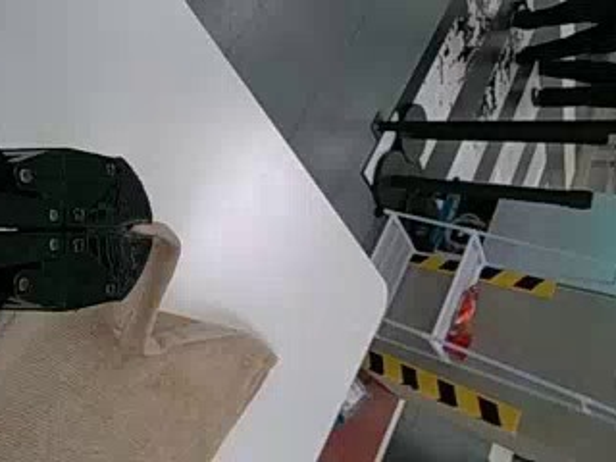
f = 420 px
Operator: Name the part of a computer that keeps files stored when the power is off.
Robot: The hard drive or SSD
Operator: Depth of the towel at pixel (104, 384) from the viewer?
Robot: ~0.29 metres
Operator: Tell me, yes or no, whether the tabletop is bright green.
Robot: No, the tabletop is white.
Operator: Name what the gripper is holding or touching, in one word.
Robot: Cloth
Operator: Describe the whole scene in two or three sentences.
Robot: A black gripper is at the left edge of the view, pinching a beige cloth over a white tabletop with a rounded corner. Beyond the table is a grey floor with black and yellow striped tape, a white-framed rack or cart holding a few items, and some dark upright or leg-like shapes. A black-and-white striped area is visible near the top right.
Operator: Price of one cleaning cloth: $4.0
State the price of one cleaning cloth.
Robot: $4.0
